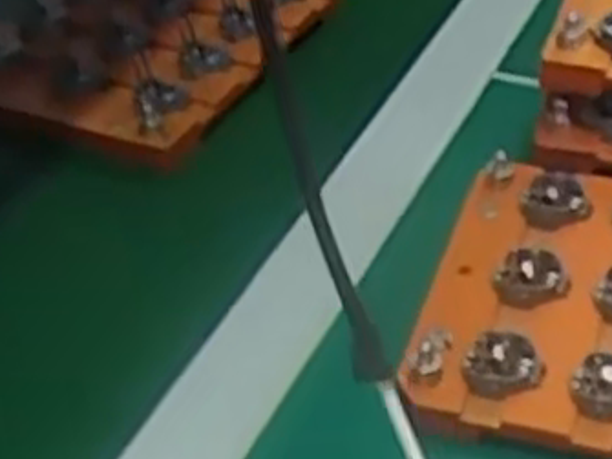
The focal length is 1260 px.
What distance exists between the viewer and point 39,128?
24.37 inches

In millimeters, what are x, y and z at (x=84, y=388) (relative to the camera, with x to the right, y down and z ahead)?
(-112, 81, 647)

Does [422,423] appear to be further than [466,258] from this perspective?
No

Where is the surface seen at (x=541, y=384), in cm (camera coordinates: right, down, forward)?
(8.4, 5.5, 43.9)

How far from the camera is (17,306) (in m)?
0.616

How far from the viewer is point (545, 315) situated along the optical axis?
1.541 feet

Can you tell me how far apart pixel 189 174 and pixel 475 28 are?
0.199 m

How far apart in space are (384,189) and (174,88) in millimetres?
113

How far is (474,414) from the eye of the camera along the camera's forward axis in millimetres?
439

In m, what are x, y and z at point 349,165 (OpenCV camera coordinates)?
(0.021, -0.030, 0.596)

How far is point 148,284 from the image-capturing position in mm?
629

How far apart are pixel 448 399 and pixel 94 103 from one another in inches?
10.35

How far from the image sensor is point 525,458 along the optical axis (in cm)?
43.4

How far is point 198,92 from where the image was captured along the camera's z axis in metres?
0.623

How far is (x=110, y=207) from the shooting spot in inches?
23.45

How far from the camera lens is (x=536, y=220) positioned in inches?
20.17

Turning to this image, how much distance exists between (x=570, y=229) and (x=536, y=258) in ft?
0.112

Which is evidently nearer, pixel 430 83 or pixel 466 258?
pixel 466 258

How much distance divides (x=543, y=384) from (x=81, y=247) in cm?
25.8

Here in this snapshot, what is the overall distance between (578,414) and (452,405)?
4.4 cm

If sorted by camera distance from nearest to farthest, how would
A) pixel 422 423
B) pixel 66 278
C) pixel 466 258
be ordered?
pixel 422 423 → pixel 466 258 → pixel 66 278

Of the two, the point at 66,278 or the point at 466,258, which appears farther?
the point at 66,278

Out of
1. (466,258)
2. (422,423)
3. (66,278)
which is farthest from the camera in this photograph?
(66,278)
